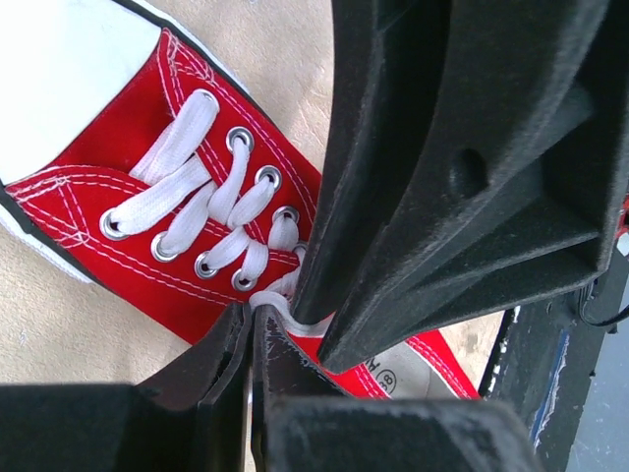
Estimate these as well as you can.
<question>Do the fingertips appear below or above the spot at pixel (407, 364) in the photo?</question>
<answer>above</answer>
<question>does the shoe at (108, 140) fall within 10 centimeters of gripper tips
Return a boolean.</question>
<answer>true</answer>
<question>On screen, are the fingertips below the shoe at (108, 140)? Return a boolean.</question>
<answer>true</answer>
